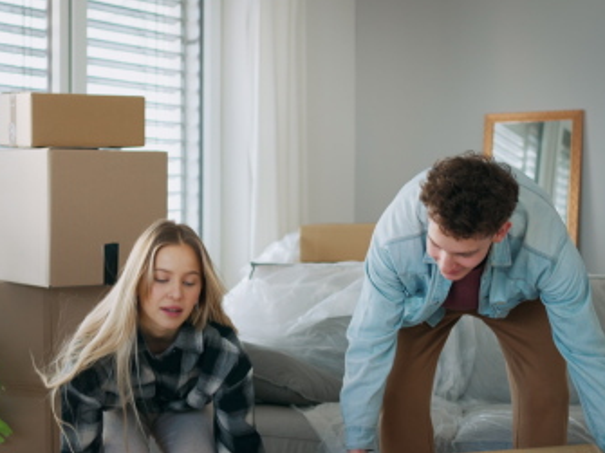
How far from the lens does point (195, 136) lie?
4614mm

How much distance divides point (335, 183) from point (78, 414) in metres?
3.09

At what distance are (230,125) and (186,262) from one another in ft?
8.46

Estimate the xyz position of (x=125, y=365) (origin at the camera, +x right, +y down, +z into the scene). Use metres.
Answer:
(-0.34, 0.27, 2.08)

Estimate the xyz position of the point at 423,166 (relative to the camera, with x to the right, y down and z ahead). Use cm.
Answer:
(54, -27, 500)

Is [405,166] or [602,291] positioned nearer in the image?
[602,291]

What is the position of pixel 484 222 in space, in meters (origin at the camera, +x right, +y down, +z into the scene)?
(0.30, -0.01, 1.86)

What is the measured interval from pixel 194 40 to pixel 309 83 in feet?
1.92

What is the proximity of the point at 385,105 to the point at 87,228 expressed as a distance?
8.13 ft

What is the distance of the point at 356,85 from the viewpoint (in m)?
5.17

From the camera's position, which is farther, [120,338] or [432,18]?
[432,18]

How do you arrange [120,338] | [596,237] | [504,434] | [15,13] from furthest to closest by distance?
1. [596,237]
2. [15,13]
3. [504,434]
4. [120,338]

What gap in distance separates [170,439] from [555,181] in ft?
9.05

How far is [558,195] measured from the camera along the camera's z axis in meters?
4.54

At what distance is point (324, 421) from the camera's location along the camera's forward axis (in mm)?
2758

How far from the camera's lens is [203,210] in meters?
4.64

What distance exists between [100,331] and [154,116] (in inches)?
95.2

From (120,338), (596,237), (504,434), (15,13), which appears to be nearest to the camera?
(120,338)

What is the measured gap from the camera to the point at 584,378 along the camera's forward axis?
2.14m

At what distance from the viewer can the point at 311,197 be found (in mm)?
4944

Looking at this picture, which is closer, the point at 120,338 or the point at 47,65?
the point at 120,338

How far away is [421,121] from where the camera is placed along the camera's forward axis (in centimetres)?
498

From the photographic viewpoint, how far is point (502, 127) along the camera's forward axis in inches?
186
